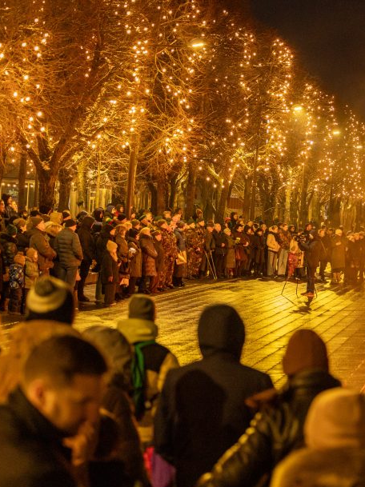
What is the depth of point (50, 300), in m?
4.96
